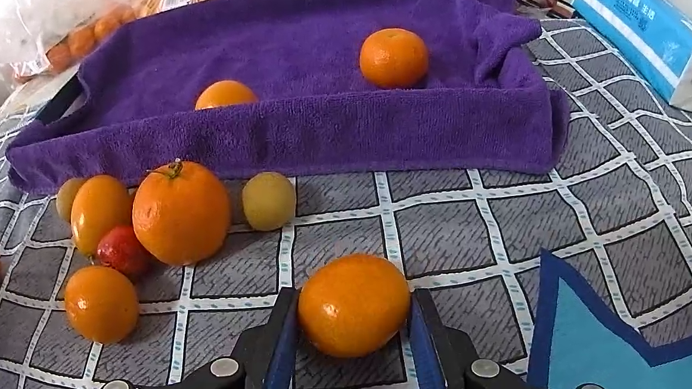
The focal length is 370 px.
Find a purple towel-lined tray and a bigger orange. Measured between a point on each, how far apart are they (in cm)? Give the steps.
Purple towel-lined tray: at (481, 110), depth ~ 14.5 cm
Bigger orange: at (355, 304), depth ~ 9.9 cm
Gap across the image ~ 8.6 cm
Depth gap = 14.5 - 9.9 = 4.6 cm
Distance = sqrt(gap across the image**2 + depth gap**2) = sqrt(8.6**2 + 4.6**2) = 9.8 cm
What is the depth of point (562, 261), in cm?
12.6
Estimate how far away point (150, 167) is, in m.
0.163
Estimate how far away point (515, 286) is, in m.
0.123
